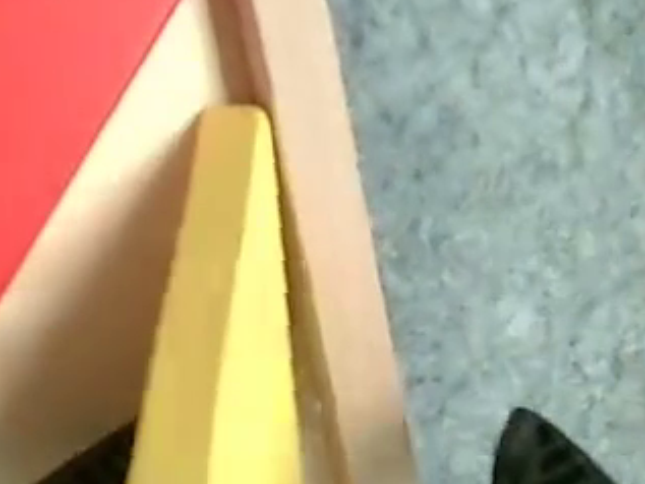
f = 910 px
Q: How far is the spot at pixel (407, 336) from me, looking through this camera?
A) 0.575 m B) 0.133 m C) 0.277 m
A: B
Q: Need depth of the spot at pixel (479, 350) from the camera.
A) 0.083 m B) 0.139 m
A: B
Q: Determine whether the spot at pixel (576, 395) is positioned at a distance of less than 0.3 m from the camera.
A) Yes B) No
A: A
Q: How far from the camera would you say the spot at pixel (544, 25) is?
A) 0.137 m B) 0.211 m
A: A
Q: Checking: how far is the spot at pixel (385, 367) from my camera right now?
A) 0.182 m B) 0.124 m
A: B
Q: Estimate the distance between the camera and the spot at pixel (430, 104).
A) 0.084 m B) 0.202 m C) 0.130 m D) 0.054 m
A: C
